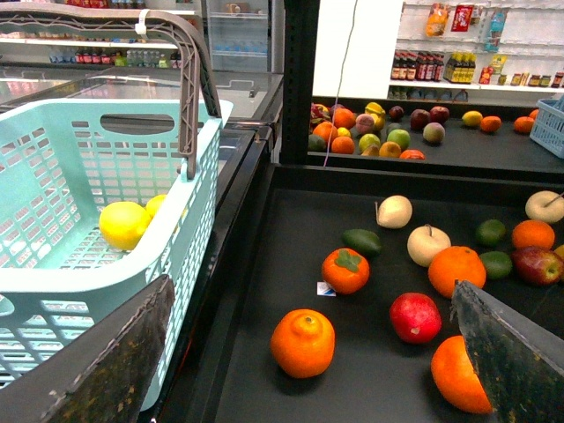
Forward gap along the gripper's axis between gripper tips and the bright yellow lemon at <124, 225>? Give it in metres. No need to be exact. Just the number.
0.31
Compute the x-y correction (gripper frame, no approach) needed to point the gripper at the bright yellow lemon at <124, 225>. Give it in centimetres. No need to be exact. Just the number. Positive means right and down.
(-21, 17)
